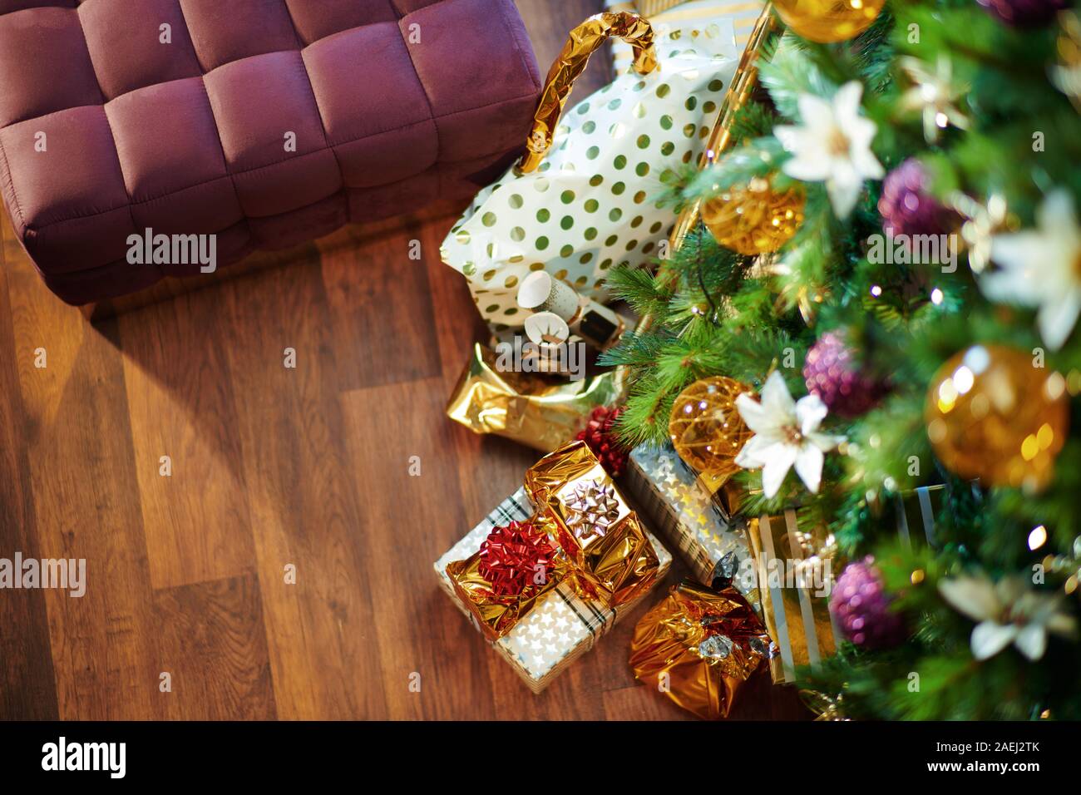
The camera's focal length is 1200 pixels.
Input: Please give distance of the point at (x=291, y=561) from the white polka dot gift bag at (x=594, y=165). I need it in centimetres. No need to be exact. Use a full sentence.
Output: Between the point at (x=291, y=561) and the white polka dot gift bag at (x=594, y=165), the distance is 62 cm.
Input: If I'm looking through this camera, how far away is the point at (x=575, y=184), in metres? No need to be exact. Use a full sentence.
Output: In camera coordinates, the point at (x=575, y=184) has a depth of 1.40 m.
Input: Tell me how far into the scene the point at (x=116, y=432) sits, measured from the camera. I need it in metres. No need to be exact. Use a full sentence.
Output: The camera sees the point at (x=116, y=432) at a depth of 1.54 m.
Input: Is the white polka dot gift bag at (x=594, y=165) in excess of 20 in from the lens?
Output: yes
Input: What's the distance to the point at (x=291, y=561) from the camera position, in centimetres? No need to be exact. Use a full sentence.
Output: In camera coordinates, the point at (x=291, y=561) has a depth of 151 cm.
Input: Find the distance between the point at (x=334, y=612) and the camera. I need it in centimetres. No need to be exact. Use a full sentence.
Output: Seen from the camera, the point at (x=334, y=612) lies at a depth of 150 cm.
